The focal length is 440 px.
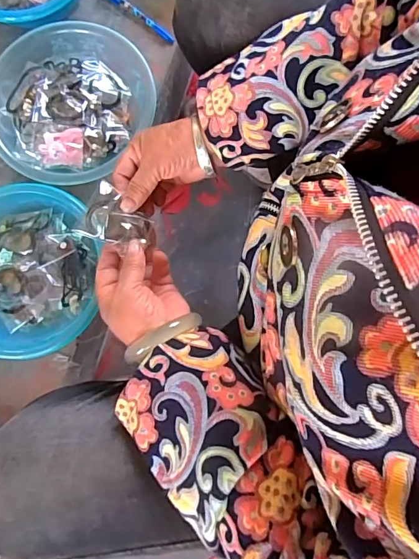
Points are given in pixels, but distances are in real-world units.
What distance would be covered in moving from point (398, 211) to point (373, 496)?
128mm

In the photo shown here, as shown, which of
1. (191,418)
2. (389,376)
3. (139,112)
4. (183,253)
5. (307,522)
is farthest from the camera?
(183,253)

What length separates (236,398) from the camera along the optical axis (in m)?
0.35

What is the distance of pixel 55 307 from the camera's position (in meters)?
0.63

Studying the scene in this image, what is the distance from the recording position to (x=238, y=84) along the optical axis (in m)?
0.38

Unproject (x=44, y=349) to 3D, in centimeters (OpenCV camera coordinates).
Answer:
(-21.3, 8.3, 59.1)

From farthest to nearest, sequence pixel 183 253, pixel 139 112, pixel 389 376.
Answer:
1. pixel 183 253
2. pixel 139 112
3. pixel 389 376

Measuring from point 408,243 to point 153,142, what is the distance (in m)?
0.32

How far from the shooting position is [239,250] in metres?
0.85

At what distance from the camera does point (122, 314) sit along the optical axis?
0.40m

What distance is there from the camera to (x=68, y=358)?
0.66m

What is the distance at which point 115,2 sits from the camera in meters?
0.67

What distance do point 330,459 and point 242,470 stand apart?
0.11 m

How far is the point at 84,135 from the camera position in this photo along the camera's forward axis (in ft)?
2.03

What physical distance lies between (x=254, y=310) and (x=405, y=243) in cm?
23.2

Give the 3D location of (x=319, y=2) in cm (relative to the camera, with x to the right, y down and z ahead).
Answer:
(10.6, -27.0, 39.4)

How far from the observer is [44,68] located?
630mm

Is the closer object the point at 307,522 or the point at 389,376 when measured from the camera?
the point at 389,376

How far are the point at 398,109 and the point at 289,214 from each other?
3.50 inches

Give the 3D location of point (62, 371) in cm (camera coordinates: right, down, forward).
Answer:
(-21.1, 12.3, 65.9)

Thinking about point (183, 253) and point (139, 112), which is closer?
point (139, 112)

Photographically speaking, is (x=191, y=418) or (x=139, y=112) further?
(x=139, y=112)

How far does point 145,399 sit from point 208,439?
6.3 cm
